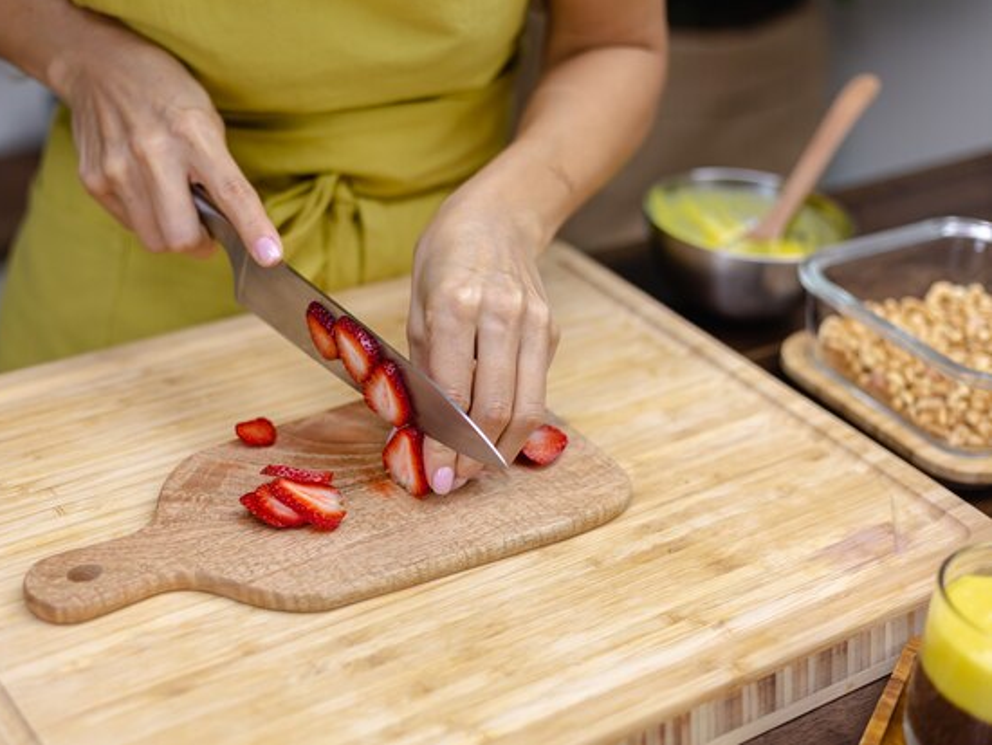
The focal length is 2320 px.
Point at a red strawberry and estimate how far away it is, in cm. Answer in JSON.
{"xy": [311, 502], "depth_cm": 120.7}
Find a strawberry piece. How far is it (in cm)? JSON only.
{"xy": [406, 460], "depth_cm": 124.2}
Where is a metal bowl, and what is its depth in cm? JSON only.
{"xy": [736, 267], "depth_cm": 145.2}
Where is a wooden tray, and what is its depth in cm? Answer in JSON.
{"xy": [343, 552], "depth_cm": 119.5}
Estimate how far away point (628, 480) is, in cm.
125.6
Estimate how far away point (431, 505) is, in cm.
123.8
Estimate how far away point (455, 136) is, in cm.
145.3
